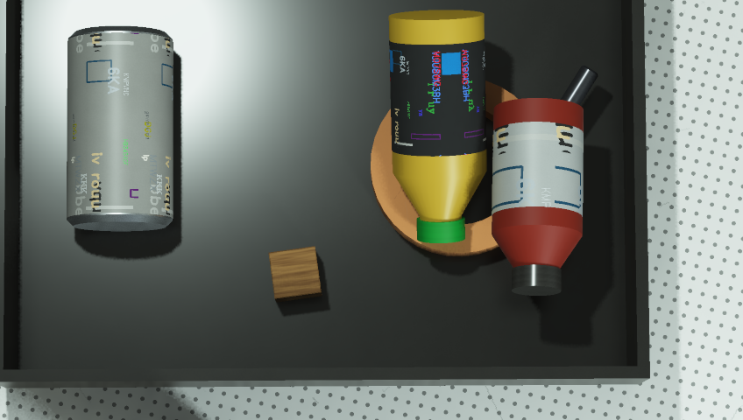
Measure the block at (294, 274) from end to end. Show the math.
Actual span: about 3.1 cm
Opposite edges: (291, 250), (298, 298)
Apparent span = sqrt((298 - 291)^2 + (298 - 250)^2) = 49 px
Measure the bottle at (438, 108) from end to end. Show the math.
Actual span: about 14.3 cm
Opposite edges: (436, 10), (441, 242)
Apparent span = sqrt((441 - 436)^2 + (242 - 10)^2) = 232 px
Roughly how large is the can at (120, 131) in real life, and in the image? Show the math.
Actual span: about 12.8 cm
Opposite edges: (120, 25), (120, 230)
Apparent span = 230 - 25 = 205 px
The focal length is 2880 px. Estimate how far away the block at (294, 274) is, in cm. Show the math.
Depth = focal length * actual span / apparent span = 2880 * 3.1 / 49 = 182.2 cm
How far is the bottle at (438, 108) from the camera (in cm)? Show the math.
Depth = focal length * actual span / apparent span = 2880 * 14.3 / 232 = 177.5 cm
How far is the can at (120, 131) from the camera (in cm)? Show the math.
Depth = focal length * actual span / apparent span = 2880 * 12.8 / 205 = 179.8 cm
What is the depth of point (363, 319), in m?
1.825
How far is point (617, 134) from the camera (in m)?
1.838
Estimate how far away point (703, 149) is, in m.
1.840
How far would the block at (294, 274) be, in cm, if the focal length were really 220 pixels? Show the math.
Depth = focal length * actual span / apparent span = 220 * 3.1 / 49 = 13.9 cm
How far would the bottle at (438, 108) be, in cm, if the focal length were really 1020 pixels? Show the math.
Depth = focal length * actual span / apparent span = 1020 * 14.3 / 232 = 62.9 cm
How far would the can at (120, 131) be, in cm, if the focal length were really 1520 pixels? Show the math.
Depth = focal length * actual span / apparent span = 1520 * 12.8 / 205 = 94.9 cm
